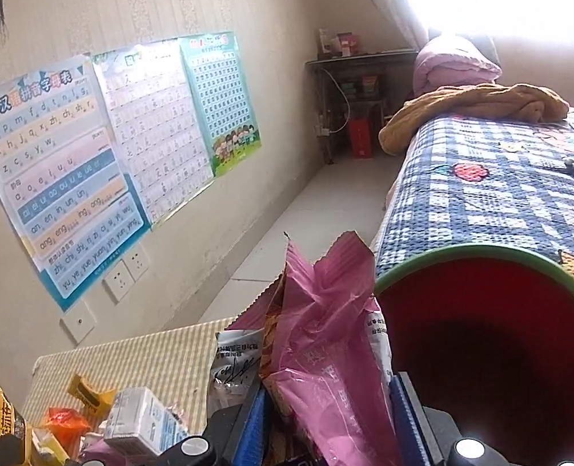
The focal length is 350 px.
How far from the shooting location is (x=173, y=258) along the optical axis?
1.16 m

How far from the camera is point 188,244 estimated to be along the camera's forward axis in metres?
1.22

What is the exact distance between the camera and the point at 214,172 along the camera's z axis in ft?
4.44

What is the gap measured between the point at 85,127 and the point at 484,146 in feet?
3.52

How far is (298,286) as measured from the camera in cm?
11.9

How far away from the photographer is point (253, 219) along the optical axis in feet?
5.26

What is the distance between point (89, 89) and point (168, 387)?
0.84 metres

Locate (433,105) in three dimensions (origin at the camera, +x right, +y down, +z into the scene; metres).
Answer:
(0.525, -0.499, 1.177)

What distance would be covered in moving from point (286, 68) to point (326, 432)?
6.724ft

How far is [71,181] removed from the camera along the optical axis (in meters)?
0.79

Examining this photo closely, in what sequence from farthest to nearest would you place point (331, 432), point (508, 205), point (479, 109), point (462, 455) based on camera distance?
point (479, 109)
point (508, 205)
point (331, 432)
point (462, 455)

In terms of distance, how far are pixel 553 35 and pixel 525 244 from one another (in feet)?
7.93

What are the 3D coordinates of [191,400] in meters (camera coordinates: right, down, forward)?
(-0.118, 0.192, 0.371)

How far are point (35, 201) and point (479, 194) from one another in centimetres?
96.4

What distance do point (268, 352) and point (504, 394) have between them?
1.140 ft

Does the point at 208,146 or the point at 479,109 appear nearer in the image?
the point at 479,109

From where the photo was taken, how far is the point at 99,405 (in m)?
0.36

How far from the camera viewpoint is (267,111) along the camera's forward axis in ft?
5.58

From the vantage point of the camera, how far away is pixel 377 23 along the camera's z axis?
213.7cm

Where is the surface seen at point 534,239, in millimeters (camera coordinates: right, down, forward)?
(341, -5, 403)

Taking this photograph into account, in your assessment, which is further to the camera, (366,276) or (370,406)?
(366,276)

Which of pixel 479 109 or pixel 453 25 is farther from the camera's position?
pixel 453 25

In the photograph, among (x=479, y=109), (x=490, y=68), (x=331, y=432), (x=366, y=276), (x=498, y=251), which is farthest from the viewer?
(x=490, y=68)
